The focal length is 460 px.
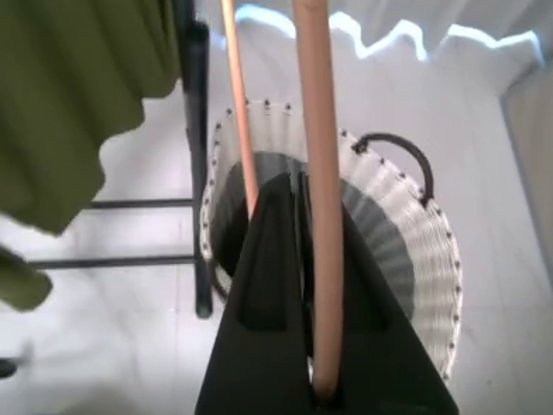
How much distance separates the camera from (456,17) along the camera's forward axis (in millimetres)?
1268

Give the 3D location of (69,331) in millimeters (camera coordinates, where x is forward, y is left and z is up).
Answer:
(1013, 467, -278)

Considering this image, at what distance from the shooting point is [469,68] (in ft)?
4.64

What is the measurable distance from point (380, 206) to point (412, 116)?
23.16 inches

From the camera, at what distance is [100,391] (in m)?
0.98

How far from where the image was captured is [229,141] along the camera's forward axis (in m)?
0.79

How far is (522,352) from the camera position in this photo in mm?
1146

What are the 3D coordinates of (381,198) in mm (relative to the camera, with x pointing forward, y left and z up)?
(815, -185, 18)

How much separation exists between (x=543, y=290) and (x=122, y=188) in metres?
1.11

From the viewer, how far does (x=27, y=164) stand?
512mm

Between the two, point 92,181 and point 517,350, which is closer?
point 92,181

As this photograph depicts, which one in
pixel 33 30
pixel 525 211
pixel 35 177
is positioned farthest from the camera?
pixel 525 211

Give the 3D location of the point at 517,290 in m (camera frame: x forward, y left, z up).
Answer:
(1.191, -0.616, -0.210)

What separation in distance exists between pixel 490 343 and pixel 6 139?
112.8cm

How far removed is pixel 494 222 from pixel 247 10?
0.90 m

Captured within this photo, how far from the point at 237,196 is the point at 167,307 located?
1.092ft

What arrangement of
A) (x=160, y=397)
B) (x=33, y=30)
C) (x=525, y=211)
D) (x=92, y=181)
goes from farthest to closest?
(x=525, y=211), (x=160, y=397), (x=92, y=181), (x=33, y=30)

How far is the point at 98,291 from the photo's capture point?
1047mm

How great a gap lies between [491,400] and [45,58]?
1161mm

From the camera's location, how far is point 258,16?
1.32m

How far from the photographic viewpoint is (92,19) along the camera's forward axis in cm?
47.9

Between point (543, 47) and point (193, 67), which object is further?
point (543, 47)

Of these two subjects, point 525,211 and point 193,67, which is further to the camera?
point 525,211
